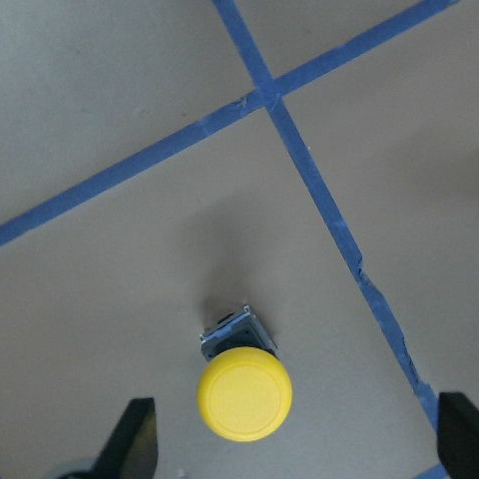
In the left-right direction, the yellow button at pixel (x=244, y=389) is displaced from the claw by 2 centimetres left.
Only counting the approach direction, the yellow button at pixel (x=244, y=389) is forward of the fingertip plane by 2 centimetres.
